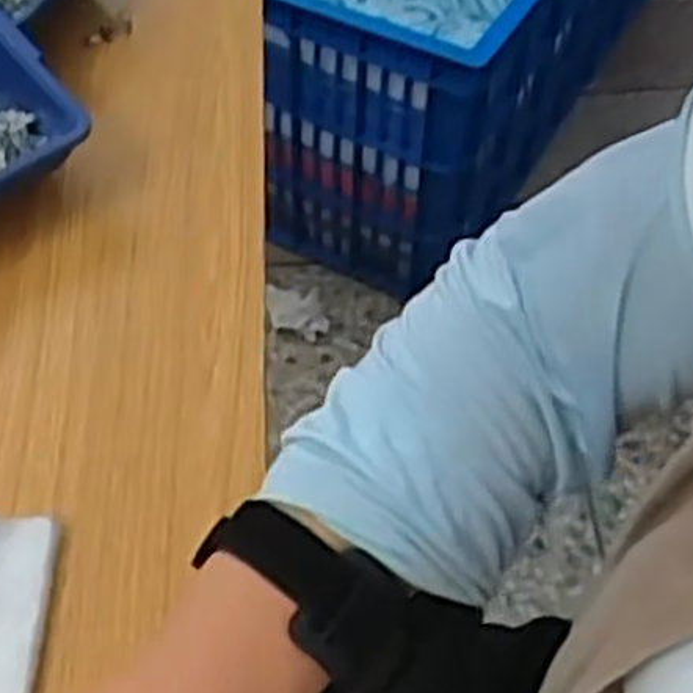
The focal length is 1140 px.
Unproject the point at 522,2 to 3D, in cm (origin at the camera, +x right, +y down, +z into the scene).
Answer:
(17.8, -34.9, 115.7)

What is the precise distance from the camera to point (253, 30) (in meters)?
0.668

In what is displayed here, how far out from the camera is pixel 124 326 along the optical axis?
53.0 cm

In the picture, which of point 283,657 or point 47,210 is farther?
point 47,210

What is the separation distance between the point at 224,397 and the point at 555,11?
90.9 cm

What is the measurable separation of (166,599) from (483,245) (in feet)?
0.613

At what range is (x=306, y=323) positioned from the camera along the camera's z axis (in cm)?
136.6

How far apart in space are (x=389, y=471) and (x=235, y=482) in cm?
12.4

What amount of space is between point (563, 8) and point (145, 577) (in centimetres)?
103.0

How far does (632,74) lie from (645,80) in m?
0.024

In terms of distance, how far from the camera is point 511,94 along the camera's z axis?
49.68 inches

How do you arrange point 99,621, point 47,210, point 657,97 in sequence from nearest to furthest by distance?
1. point 99,621
2. point 47,210
3. point 657,97

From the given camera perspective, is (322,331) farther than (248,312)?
Yes

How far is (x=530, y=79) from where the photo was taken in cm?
130.4

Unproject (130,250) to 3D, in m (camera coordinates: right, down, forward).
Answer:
(-0.109, -0.048, 0.565)

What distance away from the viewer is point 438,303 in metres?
0.398

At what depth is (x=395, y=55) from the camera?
1.129m

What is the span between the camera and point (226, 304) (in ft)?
1.750

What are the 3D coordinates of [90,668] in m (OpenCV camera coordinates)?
(-0.098, 0.123, 0.437)

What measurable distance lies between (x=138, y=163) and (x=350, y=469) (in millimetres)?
291

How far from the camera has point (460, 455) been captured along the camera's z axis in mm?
375

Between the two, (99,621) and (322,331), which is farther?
(322,331)

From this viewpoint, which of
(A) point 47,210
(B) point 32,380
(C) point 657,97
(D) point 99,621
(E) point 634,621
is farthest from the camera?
(C) point 657,97
